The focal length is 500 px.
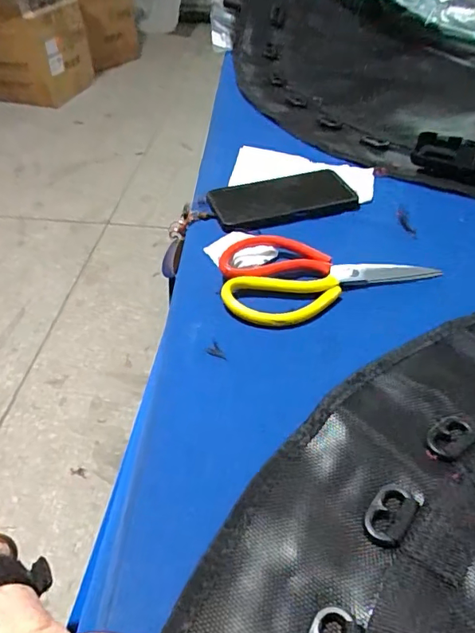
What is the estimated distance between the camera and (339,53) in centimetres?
96.0

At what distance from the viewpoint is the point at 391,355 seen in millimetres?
412

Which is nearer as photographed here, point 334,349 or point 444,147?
point 334,349

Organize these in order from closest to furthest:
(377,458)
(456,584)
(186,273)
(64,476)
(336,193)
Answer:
(456,584) → (377,458) → (186,273) → (336,193) → (64,476)

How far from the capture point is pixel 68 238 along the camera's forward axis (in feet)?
5.759

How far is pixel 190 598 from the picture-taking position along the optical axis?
277 millimetres

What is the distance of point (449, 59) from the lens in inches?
37.27

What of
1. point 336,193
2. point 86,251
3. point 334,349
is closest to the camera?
point 334,349

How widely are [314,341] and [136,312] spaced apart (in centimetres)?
111.1

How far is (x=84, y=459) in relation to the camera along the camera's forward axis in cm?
113.1

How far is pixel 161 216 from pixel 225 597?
165.2 centimetres

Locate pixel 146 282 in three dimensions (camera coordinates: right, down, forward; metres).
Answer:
(-0.293, -0.109, 1.590)

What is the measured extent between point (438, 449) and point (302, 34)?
33.30 inches

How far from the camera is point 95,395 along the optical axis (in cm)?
125.7

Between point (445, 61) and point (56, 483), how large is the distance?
3.848 feet

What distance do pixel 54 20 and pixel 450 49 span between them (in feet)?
6.570

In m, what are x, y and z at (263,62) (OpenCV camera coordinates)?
(0.045, -0.444, 0.868)

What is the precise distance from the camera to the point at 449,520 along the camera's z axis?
30.9cm

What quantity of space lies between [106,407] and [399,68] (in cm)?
97.4

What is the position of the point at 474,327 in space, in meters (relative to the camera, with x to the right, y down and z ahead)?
(0.208, 0.009, 0.435)

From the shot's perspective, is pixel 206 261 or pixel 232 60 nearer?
pixel 206 261

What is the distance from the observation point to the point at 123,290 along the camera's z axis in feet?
5.181

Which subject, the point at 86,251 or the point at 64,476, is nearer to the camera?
the point at 64,476
